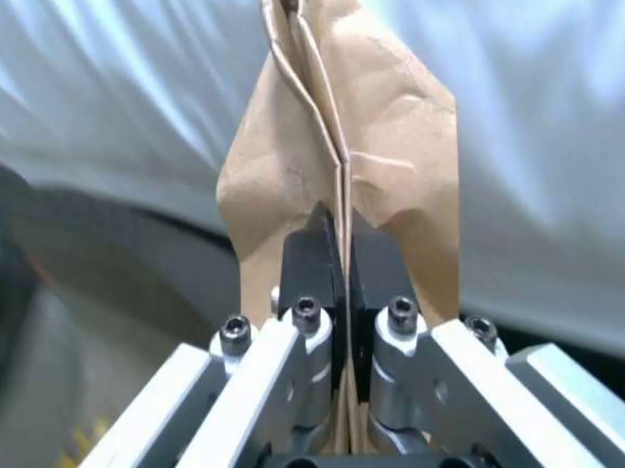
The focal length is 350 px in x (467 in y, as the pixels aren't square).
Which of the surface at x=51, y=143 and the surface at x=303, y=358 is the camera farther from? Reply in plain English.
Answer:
In this photo, of the surface at x=51, y=143 and the surface at x=303, y=358, the more distant one is the surface at x=51, y=143.
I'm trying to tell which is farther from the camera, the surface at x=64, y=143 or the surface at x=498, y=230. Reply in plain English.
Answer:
Of the surface at x=64, y=143 and the surface at x=498, y=230, the more distant from the viewpoint is the surface at x=64, y=143.
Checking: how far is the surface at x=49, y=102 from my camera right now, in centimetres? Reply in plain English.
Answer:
The surface at x=49, y=102 lies at roughly 34.1 centimeters from the camera.
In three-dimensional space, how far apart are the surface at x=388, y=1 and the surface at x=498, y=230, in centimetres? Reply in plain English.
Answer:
In the real scene, the surface at x=388, y=1 and the surface at x=498, y=230 are separated by 12.5 centimeters, point to point.
